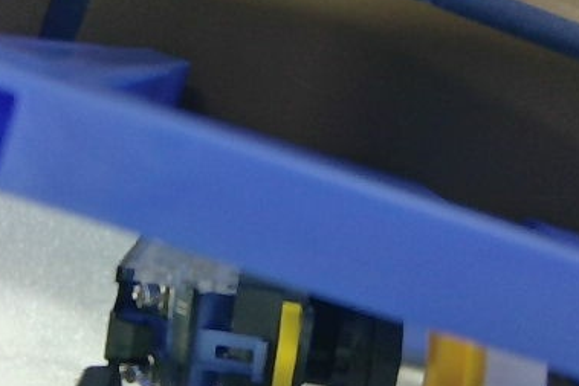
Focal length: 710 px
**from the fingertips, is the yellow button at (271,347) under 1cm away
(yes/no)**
No.

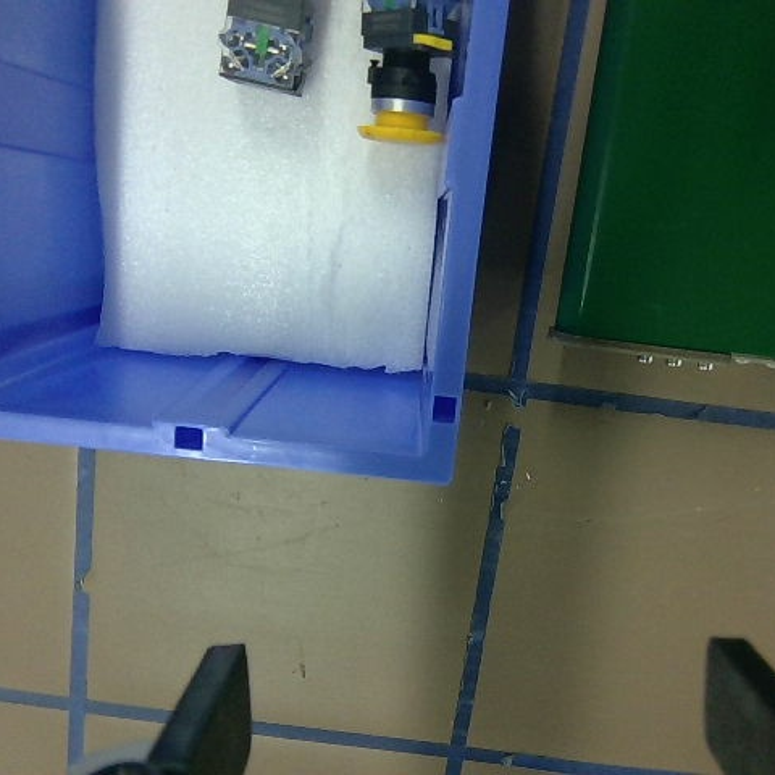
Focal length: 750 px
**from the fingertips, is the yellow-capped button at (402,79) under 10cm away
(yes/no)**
No.

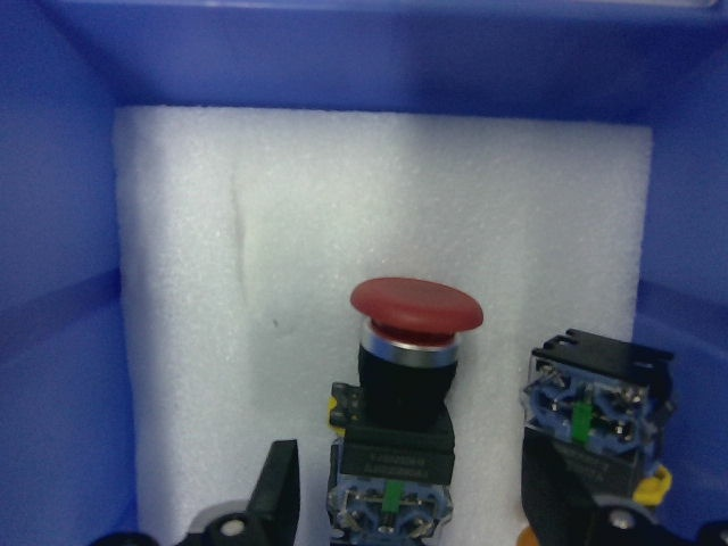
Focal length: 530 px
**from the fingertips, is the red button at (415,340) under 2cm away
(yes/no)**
No.

